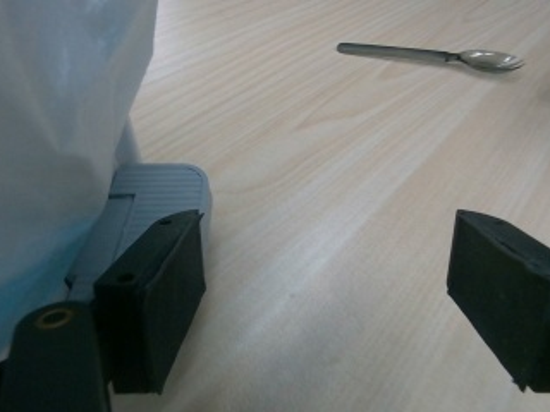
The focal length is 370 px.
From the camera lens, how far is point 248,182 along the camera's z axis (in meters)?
0.191

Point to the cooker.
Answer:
(28, 129)

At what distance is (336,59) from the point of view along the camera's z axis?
0.278 meters

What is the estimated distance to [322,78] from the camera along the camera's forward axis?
0.260 meters

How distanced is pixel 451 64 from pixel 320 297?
230 mm

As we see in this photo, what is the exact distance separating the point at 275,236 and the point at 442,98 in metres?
0.163

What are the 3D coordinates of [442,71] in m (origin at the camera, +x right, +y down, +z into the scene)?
(0.126, -0.101, 0.272)

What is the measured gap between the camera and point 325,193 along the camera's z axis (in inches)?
7.39

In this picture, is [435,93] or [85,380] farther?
[435,93]

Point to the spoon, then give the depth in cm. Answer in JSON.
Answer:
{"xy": [432, 55], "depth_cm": 27.7}

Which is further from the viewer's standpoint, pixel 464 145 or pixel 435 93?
pixel 435 93

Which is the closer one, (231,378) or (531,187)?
(231,378)

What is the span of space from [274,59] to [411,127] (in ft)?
0.377

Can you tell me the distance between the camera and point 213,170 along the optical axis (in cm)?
19.7

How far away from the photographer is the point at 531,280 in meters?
0.067

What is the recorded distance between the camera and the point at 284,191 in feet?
0.616

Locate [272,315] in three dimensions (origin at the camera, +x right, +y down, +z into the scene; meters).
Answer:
(-0.001, 0.042, 0.145)

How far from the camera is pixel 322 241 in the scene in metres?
0.168
